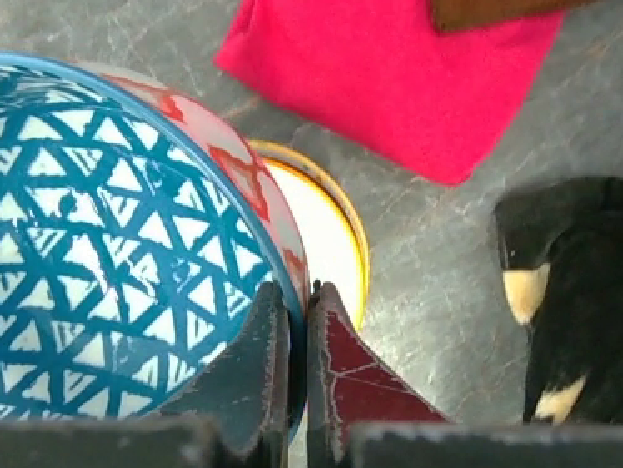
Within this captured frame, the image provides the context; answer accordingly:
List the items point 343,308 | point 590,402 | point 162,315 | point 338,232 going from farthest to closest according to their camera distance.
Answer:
point 590,402 > point 338,232 > point 162,315 > point 343,308

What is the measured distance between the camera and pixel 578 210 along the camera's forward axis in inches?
14.45

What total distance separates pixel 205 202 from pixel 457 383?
270 mm

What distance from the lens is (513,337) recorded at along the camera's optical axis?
15.47 inches

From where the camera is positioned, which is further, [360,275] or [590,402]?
[590,402]

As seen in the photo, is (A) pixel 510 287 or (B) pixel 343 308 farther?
(A) pixel 510 287

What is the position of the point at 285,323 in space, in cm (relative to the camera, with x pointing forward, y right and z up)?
(11.5, -0.5, -1.6)

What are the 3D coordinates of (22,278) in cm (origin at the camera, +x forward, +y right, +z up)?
(18.2, -8.1, -1.3)

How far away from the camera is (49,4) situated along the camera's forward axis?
0.363 m

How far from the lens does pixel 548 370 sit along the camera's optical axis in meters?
0.329

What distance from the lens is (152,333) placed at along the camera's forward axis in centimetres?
18.7

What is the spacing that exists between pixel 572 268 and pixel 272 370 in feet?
0.959

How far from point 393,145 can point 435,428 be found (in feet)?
1.059

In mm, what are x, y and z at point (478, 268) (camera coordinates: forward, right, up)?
(388, 100, -21)

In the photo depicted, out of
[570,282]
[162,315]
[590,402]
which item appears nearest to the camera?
[162,315]

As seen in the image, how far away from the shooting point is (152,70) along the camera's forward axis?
369 millimetres

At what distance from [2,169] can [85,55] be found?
0.714 feet

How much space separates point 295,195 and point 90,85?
15.5cm

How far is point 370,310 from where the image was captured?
1.272 ft

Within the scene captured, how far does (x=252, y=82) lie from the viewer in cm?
36.3

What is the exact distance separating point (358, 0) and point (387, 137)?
0.073m

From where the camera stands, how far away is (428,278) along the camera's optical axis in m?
0.387

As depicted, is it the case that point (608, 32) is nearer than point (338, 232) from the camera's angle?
No
